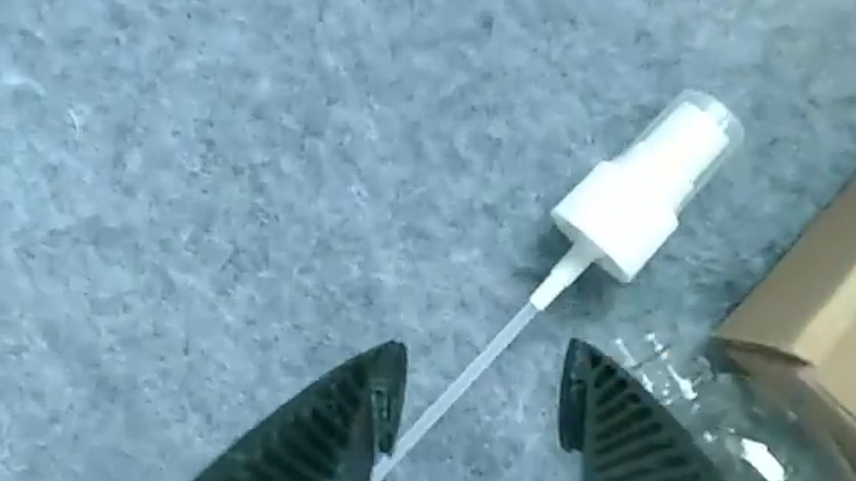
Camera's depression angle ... 82 degrees
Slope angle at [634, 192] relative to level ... 13 degrees
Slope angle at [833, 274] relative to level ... 89 degrees
